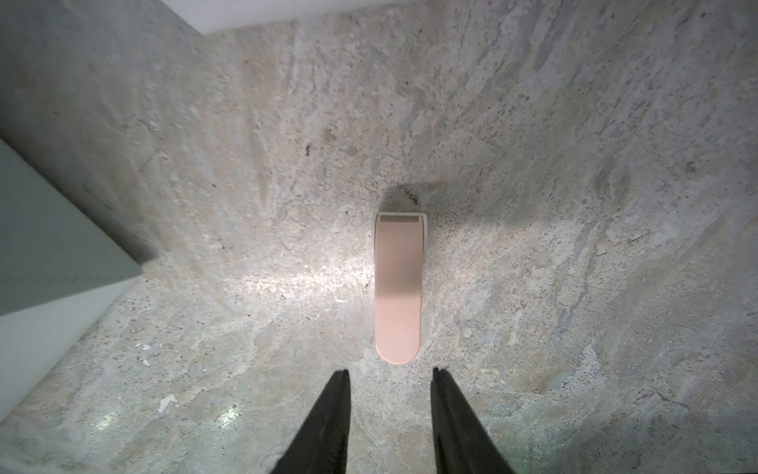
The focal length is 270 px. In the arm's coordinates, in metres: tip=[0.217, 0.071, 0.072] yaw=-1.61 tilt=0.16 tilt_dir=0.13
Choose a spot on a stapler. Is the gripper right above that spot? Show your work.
Stapler: at (398, 287)
Where the gripper would land: (389, 327)
Gap right in the picture ~ 0.003 m
Gap up in the picture ~ 0.018 m
Picture right, in the arm's axes = (cos(yaw), sin(yaw)) = (cos(-1.61), sin(-1.61)) = (-0.039, -0.999)
Picture up, in the arm's axes = (-sin(yaw), cos(yaw)) = (0.999, -0.039)
Move = gap right * picture right + gap up * picture up = 0.003 * (-0.039, -0.999) + 0.018 * (0.999, -0.039) = (0.018, -0.004) m
New position = tip + move = (0.217, 0.071) + (0.018, -0.004) = (0.235, 0.067) m
Distance to move = sqrt(0.018**2 + (-0.004)**2) = 0.018 m
Lined up (within 0.02 m)? 0.018 < 0.02, so yes
